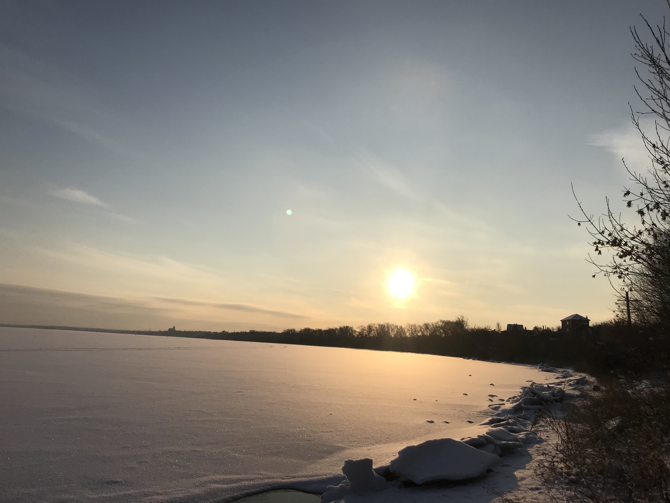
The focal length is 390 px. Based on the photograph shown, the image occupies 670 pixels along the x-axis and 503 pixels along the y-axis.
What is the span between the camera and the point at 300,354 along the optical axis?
4081 centimetres

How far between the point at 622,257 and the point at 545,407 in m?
6.36

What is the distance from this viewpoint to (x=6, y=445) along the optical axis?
5.96 m

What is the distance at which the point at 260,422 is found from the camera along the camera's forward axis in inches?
344

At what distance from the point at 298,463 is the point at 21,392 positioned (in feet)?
27.3

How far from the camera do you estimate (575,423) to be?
8.38 metres

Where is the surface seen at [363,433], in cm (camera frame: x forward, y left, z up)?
(856, -61, -395)

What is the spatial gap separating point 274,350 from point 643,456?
145 ft

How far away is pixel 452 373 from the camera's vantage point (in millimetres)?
26922

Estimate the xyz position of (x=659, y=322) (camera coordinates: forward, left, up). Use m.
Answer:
(6.18, -5.09, -1.12)

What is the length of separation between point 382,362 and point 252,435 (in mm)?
28074

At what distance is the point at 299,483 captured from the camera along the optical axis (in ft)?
18.4

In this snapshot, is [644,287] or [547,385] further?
[547,385]

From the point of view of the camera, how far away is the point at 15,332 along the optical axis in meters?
52.5

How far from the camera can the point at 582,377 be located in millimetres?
21797

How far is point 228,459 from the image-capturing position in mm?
6195

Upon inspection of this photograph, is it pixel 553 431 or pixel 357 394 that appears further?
pixel 357 394

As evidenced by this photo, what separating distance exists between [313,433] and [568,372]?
27.8m

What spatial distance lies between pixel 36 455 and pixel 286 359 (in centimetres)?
2577

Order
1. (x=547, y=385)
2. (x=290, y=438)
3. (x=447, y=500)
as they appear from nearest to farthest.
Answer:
(x=447, y=500)
(x=290, y=438)
(x=547, y=385)

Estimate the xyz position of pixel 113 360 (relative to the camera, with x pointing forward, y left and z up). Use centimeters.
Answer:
(2050, 1154, -568)

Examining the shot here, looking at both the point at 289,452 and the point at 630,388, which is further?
the point at 630,388

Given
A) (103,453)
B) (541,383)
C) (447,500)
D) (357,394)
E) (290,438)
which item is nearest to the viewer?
(447,500)
